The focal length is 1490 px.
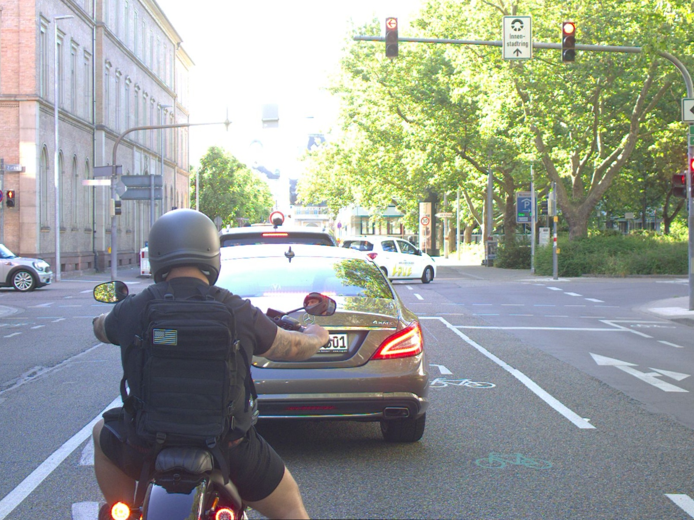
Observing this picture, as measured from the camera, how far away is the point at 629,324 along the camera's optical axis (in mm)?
26350

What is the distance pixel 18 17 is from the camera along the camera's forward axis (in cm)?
4811

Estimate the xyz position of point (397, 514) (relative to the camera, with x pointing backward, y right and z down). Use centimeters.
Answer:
(-810, 27, 138)

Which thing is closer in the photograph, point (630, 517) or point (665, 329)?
point (630, 517)

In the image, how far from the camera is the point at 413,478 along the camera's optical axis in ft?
30.7

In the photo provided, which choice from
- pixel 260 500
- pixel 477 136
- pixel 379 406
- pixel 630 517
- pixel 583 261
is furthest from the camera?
pixel 477 136

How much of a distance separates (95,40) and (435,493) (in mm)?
50587

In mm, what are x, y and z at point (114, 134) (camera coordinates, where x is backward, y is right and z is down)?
(-60564, -9509, -5077)

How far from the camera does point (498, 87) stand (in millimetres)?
58594

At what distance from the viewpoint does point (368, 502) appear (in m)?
8.51

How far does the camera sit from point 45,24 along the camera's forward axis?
48.1 m

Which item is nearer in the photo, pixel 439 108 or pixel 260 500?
pixel 260 500

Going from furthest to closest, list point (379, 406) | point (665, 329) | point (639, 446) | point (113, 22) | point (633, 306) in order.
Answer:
point (113, 22) → point (633, 306) → point (665, 329) → point (639, 446) → point (379, 406)

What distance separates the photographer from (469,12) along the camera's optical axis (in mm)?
52639

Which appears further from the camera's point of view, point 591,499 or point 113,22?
point 113,22

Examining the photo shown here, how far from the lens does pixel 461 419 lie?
12.3m

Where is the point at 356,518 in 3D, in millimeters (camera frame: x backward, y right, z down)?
(-8126, 52, 1404)

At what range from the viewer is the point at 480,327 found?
974 inches

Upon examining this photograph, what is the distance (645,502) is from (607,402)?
521 cm

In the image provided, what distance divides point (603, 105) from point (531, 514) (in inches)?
2106

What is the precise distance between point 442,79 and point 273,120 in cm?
1969

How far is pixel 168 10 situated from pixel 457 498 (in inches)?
2831

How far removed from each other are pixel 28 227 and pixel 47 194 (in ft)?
4.07
